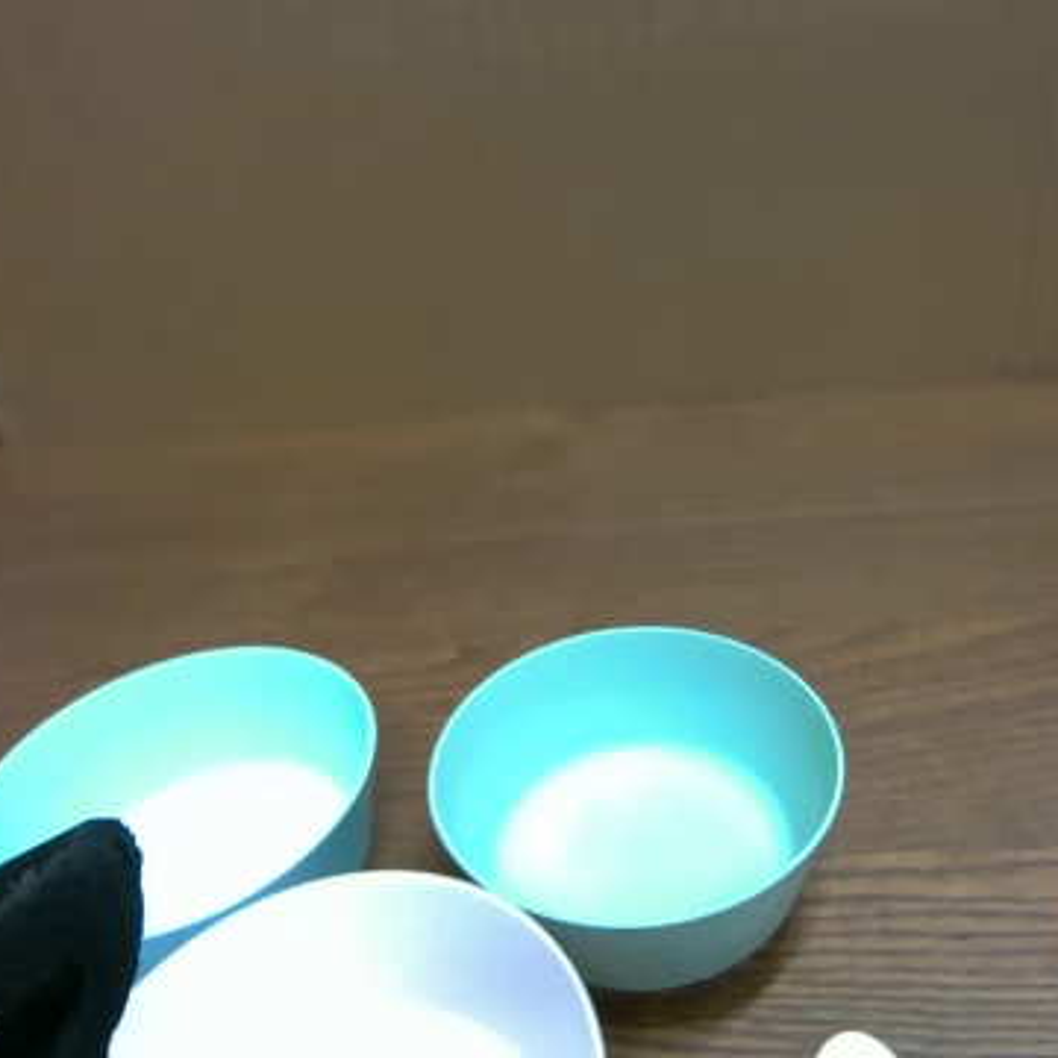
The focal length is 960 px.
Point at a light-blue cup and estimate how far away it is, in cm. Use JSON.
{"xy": [636, 762], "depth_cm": 33.2}
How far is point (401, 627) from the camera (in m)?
0.423
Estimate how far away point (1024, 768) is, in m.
0.323
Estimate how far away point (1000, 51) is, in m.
0.506
